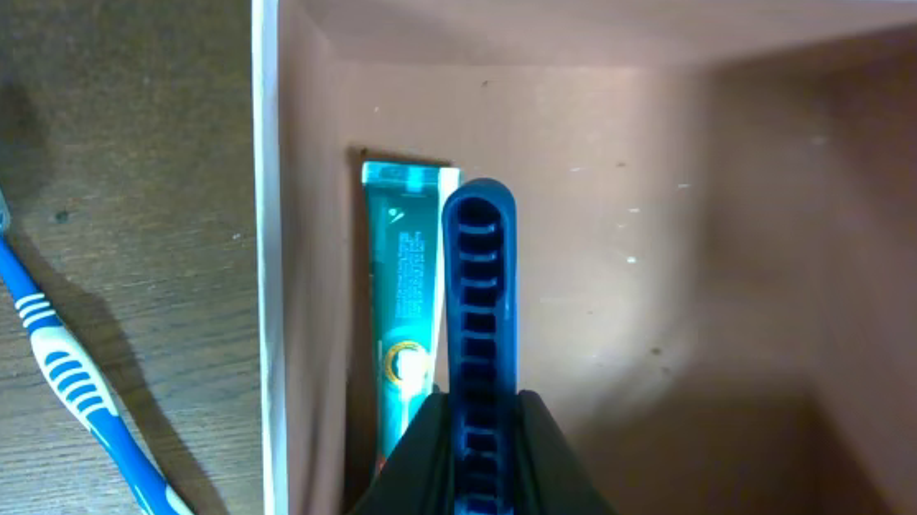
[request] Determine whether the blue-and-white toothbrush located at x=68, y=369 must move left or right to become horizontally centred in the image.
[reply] right
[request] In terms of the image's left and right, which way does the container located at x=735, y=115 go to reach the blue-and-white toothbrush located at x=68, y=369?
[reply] left
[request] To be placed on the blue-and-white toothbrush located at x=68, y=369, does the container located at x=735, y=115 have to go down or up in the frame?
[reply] down
